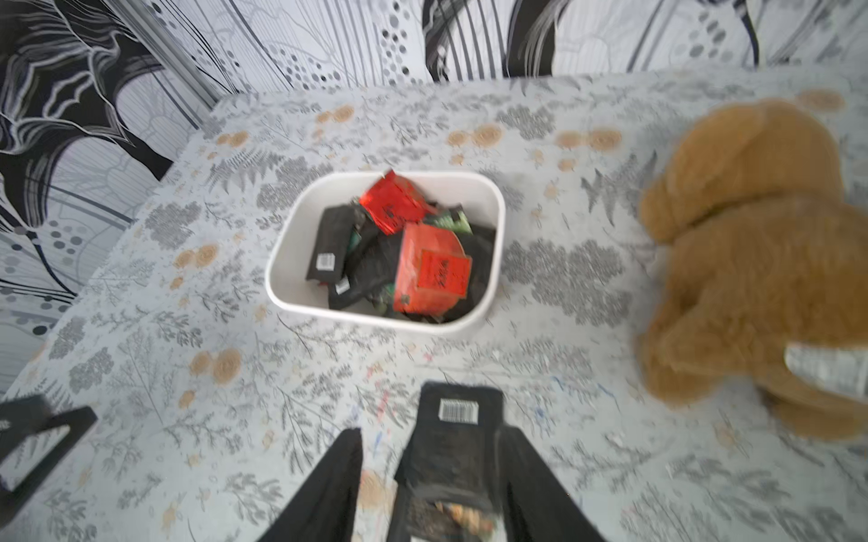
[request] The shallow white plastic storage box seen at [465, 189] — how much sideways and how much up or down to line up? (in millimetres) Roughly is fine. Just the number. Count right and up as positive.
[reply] (36, 16)
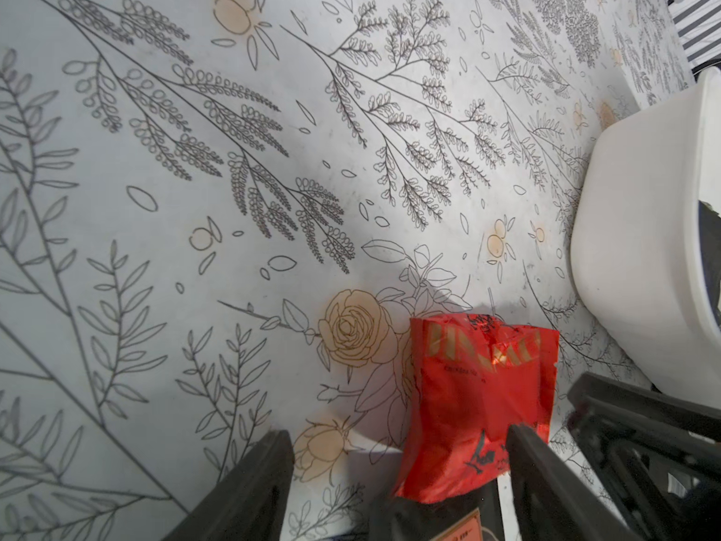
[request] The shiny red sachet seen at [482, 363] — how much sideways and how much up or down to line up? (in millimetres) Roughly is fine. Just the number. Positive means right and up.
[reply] (33, 6)
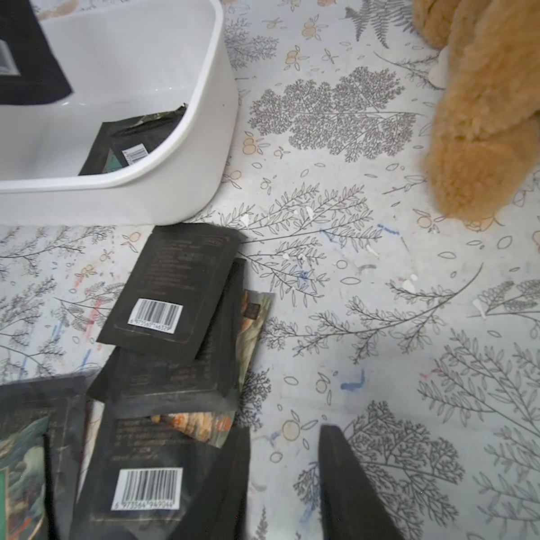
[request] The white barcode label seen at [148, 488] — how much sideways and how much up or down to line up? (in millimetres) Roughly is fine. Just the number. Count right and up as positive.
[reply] (-68, -71)
